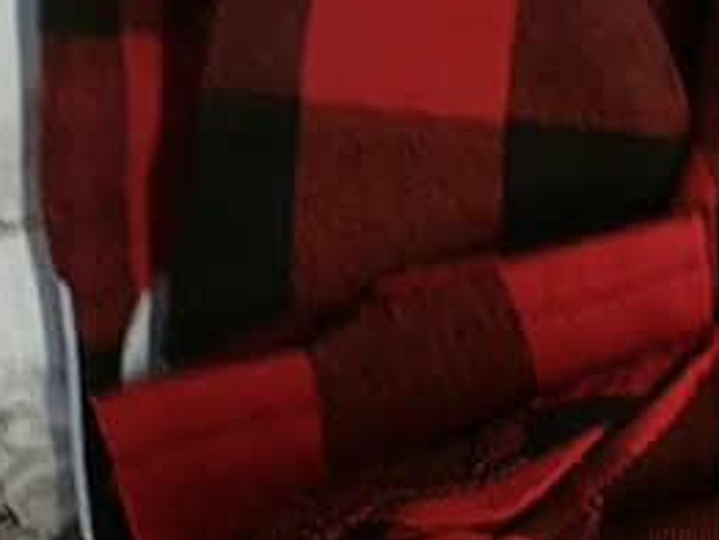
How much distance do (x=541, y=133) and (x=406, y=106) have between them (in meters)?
0.027

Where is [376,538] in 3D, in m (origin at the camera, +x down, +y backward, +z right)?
(0.031, -0.104, 0.002)

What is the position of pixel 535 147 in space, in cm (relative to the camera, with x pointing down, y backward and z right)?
(-2.0, -14.9, 2.9)

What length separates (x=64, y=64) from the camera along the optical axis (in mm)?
107

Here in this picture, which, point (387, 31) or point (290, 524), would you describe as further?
point (387, 31)

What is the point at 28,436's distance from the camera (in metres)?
0.119

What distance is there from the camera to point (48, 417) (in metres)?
0.120

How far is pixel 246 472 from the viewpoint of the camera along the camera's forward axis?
0.381 feet

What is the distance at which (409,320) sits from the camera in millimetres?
129

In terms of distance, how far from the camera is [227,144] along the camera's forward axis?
0.115 metres

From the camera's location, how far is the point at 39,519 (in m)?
0.120

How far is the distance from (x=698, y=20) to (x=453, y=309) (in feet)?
0.269

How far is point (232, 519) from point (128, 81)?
0.056m

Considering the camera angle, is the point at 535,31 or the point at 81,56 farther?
the point at 535,31

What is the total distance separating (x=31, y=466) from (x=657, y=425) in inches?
3.47

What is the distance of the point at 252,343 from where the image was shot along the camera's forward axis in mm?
122

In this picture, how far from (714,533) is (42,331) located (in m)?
0.102

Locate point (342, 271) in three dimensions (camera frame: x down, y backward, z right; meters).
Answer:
(0.000, -0.132, -0.002)

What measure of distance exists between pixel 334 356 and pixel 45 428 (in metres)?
0.041

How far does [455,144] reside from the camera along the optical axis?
0.142m
